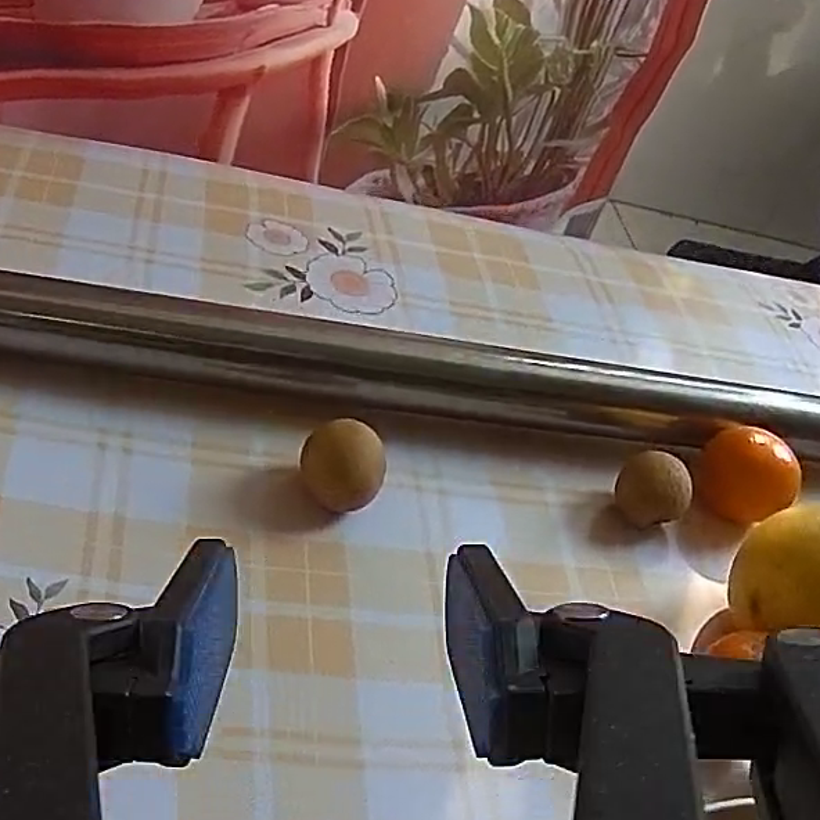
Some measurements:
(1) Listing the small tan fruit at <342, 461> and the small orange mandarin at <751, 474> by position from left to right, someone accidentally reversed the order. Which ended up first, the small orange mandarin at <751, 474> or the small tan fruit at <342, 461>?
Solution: the small orange mandarin
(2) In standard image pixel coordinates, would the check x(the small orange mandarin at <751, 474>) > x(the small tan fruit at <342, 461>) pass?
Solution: yes
